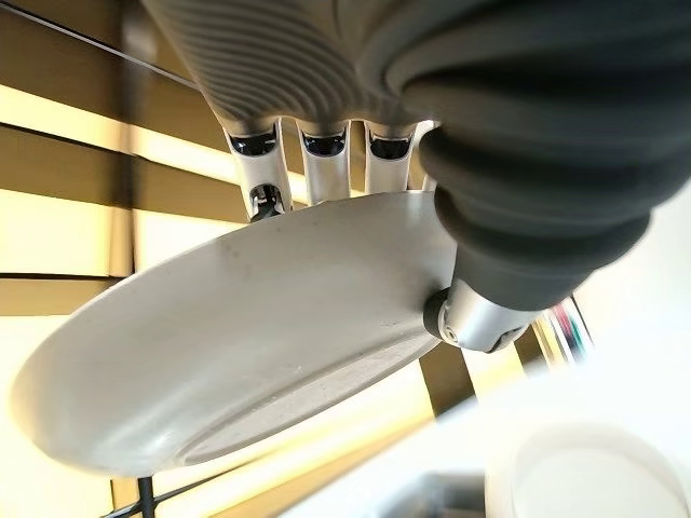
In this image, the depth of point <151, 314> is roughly 9.0 centimetres.
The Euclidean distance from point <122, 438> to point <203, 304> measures 5.3 centimetres.
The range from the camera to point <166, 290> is 8.9 centimetres.
